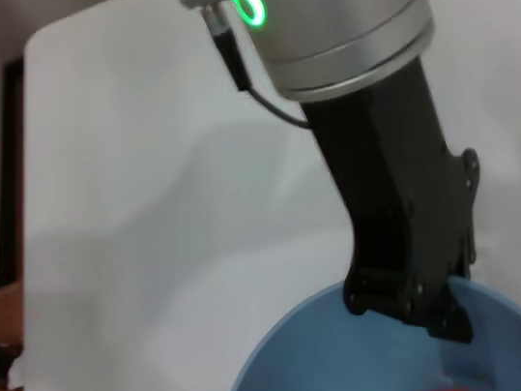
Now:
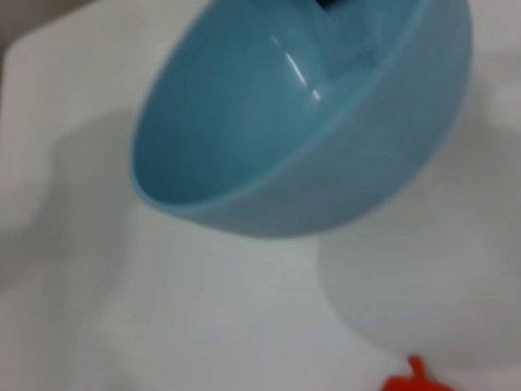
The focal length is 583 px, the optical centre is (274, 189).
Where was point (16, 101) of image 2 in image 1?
[38, 103]
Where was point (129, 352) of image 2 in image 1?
[175, 384]
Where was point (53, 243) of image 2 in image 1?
[90, 264]
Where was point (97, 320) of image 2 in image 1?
[141, 349]
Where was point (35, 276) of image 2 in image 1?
[74, 297]
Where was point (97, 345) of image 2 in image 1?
[143, 373]
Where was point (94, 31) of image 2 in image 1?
[115, 32]
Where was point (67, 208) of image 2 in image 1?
[101, 228]
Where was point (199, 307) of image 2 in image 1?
[242, 344]
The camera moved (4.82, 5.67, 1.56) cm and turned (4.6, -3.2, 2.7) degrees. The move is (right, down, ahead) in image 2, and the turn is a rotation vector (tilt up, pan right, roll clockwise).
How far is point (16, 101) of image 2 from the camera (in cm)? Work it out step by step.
Same point in image 1: (38, 103)
Lens distortion: small
With the camera's turn undone = (38, 103) rotated by (-4.6, 3.2, -2.7) degrees = (74, 162)
Disparity in y = 162 - 101 = 61 px
Pixels from centre = 162 - 189 = -27 px
Depth = (focal length * move down - pixels from centre * move ahead) / disparity = (583 * 5.67 - (-27) * 1.56) / 61 = (3305.61 - (-42.12)) / 61 = 3347.73 / 61 = 54.9 cm
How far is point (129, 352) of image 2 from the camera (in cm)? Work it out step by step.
Same point in image 1: (175, 384)
Lens distortion: small
With the camera's turn undone = (175, 384) rotated by (-4.6, 3.2, -2.7) degrees = (216, 440)
Disparity in y = 440 - 352 = 88 px
Pixels from centre = 440 - 189 = 251 px
Depth = (focal length * move down - pixels from centre * move ahead) / disparity = (583 * 5.67 - 251 * 1.56) / 88 = (3305.61 - 391.56) / 88 = 2914.05 / 88 = 33.1 cm
